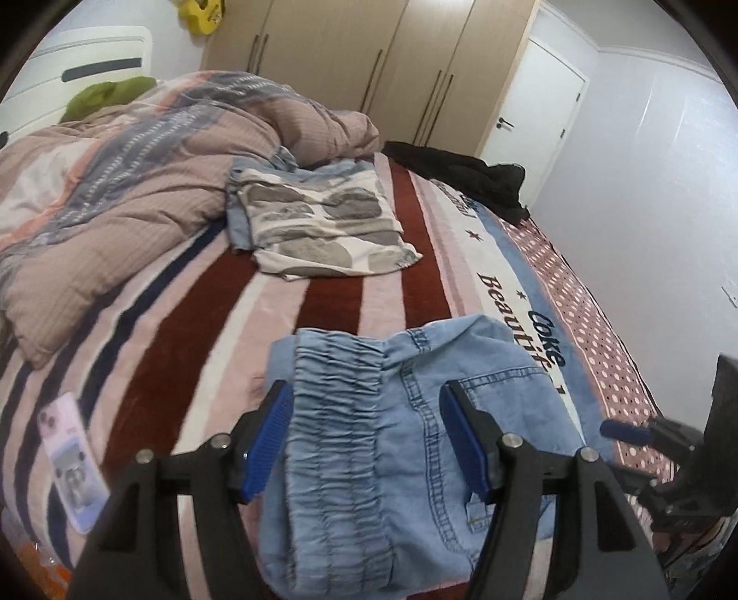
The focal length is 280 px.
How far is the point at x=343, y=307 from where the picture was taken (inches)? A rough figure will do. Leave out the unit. 14
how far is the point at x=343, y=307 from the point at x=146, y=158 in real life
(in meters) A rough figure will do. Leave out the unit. 0.48
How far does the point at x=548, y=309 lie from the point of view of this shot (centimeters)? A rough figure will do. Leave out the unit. 53
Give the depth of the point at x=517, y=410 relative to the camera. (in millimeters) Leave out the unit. 179
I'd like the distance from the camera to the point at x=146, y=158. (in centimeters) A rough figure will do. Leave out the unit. 35
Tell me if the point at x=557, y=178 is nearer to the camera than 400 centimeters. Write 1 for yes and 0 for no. 1
